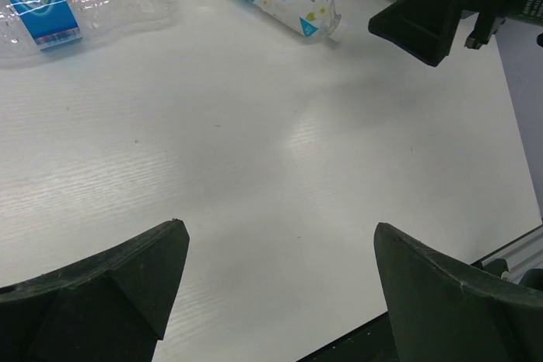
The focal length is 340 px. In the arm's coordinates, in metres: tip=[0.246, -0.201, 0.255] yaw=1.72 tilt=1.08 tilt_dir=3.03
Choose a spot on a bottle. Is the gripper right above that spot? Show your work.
Bottle: at (311, 17)
Spot straight below the gripper: (189, 232)
Error right in the picture: about 0.125 m
Error up in the picture: about 0.262 m
Picture right, in the arm's axes = (cos(yaw), sin(yaw)) = (cos(1.72), sin(1.72)) = (-0.149, 0.989)
Picture up, in the arm's axes = (-sin(yaw), cos(yaw)) = (-0.989, -0.149)
Move = error right * picture right + error up * picture up = 0.125 * (-0.149, 0.989) + 0.262 * (-0.989, -0.149) = (-0.278, 0.085) m
Goal = tip + move = (0.246, -0.201) + (-0.278, 0.085) = (-0.032, -0.116) m
Length of the move = sqrt((-0.278)^2 + 0.085^2) = 0.291 m
Lined up (within 0.02 m)? 0.291 >= 0.02, so no
